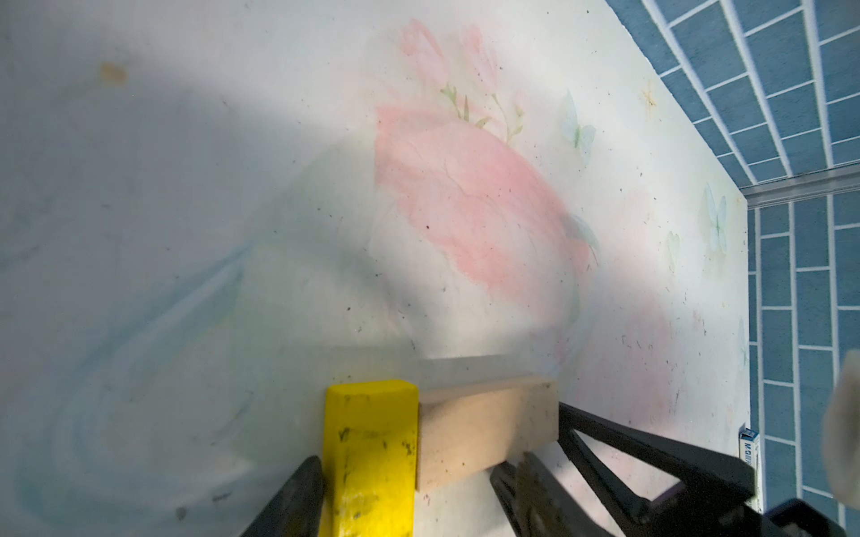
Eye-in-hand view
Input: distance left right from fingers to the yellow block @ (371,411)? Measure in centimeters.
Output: 1.5 centimeters to the left.
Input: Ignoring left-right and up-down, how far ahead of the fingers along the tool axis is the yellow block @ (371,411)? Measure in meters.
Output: 0.006 meters.
